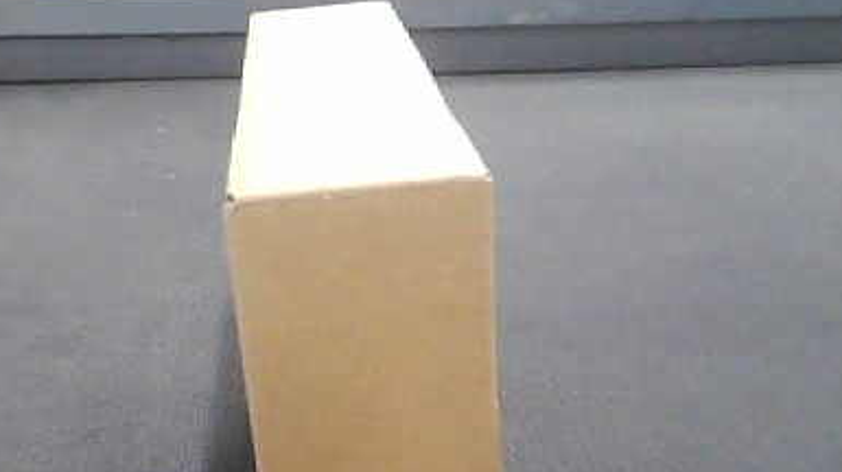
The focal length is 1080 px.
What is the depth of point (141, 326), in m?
0.50
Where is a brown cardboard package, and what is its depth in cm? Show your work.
Position in the image: (361, 197)
Edge pixels: (238, 327), (492, 319)
Apparent size = sqrt((492 - 238)^2 + (327 - 319)^2) = 254 px
Actual size: about 5.1 cm
Distance = focal length * actual size / apparent size = 1080 * 5.1 / 254 = 21.7 cm
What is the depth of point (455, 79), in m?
0.96
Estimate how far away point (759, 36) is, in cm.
96.5
